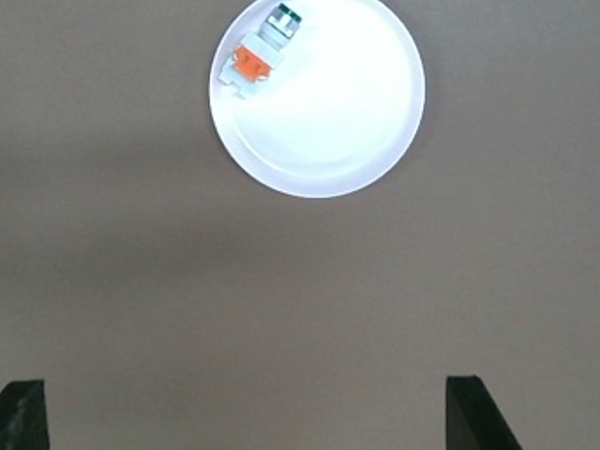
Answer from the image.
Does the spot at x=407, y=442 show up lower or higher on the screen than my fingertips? In the picture, the spot at x=407, y=442 appears lower than the fingertips.
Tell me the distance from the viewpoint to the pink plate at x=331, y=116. Roughly 60.0 centimeters.
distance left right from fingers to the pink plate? 5.1 centimeters right, roughly.
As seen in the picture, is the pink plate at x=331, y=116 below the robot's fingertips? No.
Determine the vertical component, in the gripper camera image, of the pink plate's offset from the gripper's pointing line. You need 3.4 centimeters up.
